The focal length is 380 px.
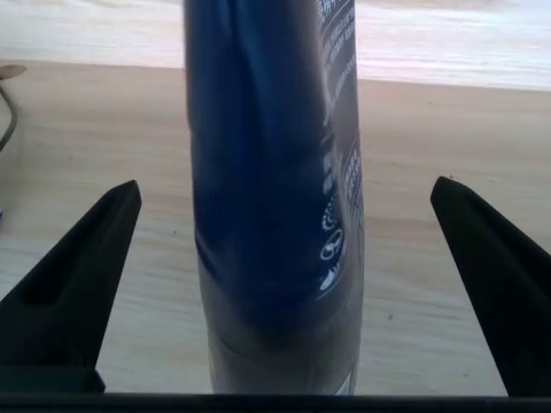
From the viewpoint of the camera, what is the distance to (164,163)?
0.359m

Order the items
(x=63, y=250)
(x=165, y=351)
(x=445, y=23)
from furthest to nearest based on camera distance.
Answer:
(x=445, y=23) > (x=165, y=351) > (x=63, y=250)

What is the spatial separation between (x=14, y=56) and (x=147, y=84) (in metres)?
0.199

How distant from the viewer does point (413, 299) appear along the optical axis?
0.824 feet

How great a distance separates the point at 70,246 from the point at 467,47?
1.378 ft

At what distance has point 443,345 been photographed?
22.7 cm

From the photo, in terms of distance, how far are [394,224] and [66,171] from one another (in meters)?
0.299

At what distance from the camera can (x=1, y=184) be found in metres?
0.329

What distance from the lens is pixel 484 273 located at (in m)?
0.094

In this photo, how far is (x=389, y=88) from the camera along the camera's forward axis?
0.424 meters

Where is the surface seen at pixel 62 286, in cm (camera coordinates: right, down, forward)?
(-4.5, 1.7, 7.6)

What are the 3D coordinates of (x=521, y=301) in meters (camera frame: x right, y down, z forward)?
(0.053, 0.020, 0.082)

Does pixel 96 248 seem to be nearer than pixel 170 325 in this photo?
Yes

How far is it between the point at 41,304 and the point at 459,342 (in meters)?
0.231

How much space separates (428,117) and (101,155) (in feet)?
1.098

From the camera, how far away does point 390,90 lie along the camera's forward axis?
0.421 metres

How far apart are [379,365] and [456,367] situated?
4.4cm

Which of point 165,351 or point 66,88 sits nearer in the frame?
point 165,351

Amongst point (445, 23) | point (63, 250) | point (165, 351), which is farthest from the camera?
point (445, 23)

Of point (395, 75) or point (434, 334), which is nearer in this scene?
point (434, 334)

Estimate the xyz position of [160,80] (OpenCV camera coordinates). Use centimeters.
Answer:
(-14.3, -15.6, 45.9)

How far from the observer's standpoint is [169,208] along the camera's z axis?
1.026ft

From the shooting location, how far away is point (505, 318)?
3.44 inches
